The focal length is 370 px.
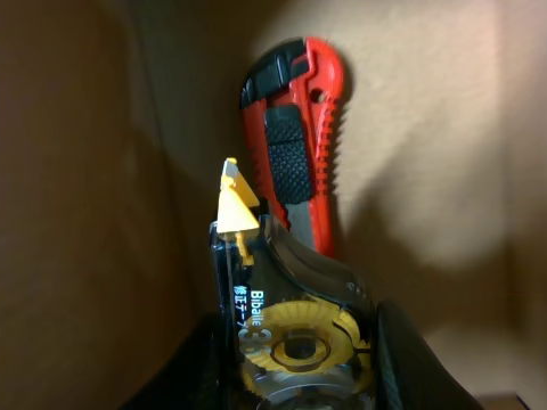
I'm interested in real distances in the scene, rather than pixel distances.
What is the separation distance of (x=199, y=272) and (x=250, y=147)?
0.186 feet

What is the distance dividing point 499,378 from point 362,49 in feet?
0.490

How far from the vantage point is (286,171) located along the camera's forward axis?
0.127m

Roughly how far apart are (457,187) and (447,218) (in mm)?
13

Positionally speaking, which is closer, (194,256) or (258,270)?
(258,270)

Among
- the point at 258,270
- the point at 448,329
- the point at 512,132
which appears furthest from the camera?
the point at 448,329

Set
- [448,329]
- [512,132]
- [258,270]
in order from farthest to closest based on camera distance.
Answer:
[448,329], [512,132], [258,270]

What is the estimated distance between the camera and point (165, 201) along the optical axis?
0.474 feet

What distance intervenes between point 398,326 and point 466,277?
0.309 ft

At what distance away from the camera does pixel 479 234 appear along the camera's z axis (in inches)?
5.64

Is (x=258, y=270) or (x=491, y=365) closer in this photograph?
(x=258, y=270)

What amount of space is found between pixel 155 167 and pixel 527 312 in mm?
154

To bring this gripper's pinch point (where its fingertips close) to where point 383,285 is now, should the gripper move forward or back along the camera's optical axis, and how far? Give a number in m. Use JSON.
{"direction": "forward", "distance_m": 0.054}

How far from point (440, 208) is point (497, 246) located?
28mm

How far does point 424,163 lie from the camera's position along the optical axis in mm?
139

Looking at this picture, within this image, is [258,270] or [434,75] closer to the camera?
[258,270]

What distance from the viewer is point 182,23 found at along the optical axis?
0.135 meters

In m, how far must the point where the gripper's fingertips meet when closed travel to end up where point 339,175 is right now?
0.069

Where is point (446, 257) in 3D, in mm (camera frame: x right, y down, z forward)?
(70, 22, 146)

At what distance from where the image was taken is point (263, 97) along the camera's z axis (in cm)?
12.4

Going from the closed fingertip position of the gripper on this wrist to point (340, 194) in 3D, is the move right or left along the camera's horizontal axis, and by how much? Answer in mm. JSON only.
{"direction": "right", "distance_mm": 21}

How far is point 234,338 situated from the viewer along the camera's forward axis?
0.076m

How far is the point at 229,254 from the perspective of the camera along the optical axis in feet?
0.254

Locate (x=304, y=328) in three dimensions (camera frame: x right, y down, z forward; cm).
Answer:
(0.7, 2.6, 7.6)

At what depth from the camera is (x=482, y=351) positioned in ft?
0.500

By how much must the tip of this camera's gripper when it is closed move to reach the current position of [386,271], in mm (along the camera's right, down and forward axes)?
(41, -7, 53)

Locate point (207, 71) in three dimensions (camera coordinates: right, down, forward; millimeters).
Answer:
(-24, -50, 138)
